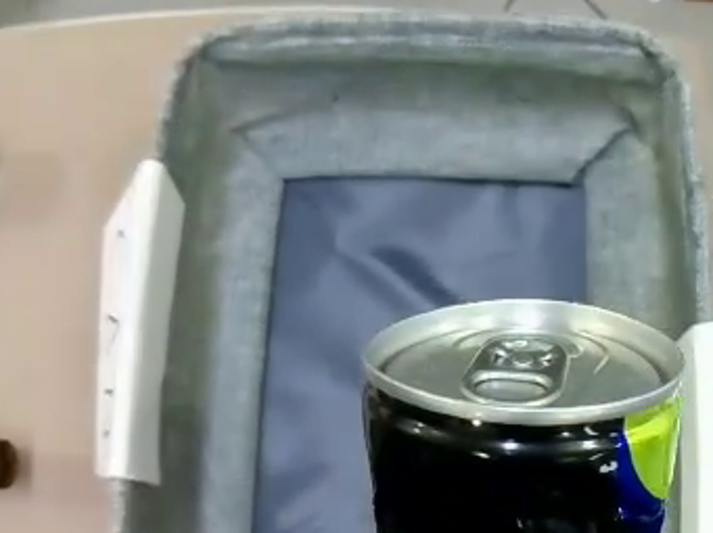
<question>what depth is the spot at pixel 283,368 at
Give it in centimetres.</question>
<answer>39.1 cm</answer>
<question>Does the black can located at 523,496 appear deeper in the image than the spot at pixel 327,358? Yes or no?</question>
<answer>no</answer>
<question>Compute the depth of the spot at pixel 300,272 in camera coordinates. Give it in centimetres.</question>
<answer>40.5 cm</answer>
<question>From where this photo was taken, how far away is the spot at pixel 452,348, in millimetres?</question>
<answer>124 mm</answer>
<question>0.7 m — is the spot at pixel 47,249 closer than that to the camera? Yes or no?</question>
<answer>yes</answer>
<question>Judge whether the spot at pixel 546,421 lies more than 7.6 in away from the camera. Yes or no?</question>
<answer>no</answer>
